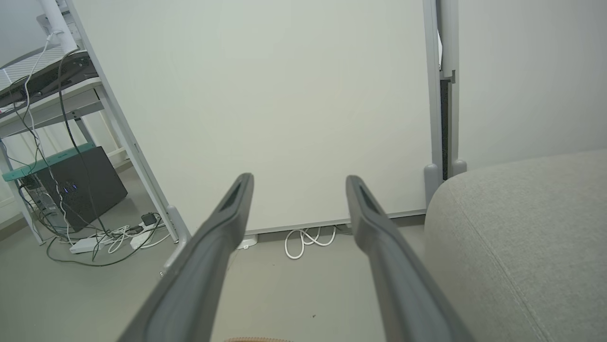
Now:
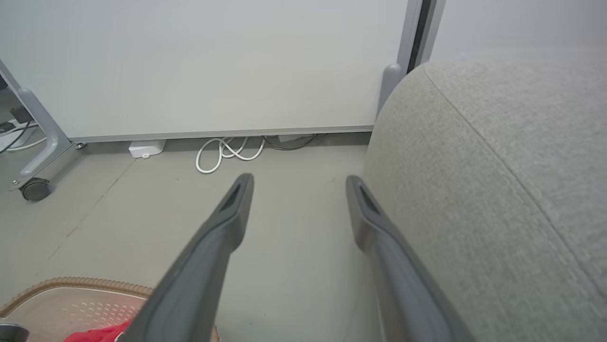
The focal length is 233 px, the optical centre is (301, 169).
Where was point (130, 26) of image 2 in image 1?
[248, 164]
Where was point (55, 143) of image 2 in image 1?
[184, 242]
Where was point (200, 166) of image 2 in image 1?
[289, 252]
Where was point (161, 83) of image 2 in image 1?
[264, 195]
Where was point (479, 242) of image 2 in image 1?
[484, 289]
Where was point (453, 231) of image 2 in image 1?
[474, 285]
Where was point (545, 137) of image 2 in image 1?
[507, 235]
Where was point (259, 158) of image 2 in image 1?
[333, 243]
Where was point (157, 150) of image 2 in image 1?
[254, 242]
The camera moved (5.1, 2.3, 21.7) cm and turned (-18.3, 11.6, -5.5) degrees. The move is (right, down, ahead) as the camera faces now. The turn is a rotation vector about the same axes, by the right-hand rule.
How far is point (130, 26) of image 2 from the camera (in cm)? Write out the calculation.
Same point in image 1: (248, 164)
Lens distortion: too large to triangulate
Estimated depth ≈ 48.5 cm
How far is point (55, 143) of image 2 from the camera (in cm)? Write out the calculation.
Same point in image 1: (184, 242)
Lens distortion: too large to triangulate
Estimated depth ≈ 66.3 cm
